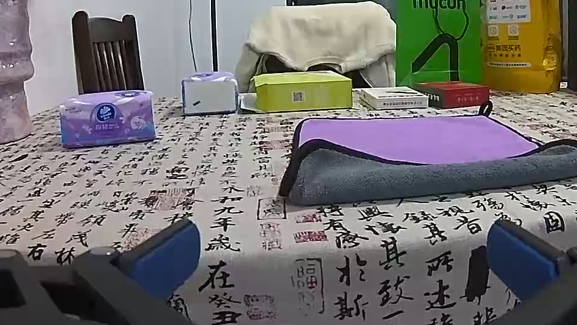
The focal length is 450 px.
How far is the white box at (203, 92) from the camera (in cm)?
82.0
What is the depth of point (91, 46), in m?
1.076
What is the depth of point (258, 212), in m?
0.348
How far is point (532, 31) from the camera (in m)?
0.942
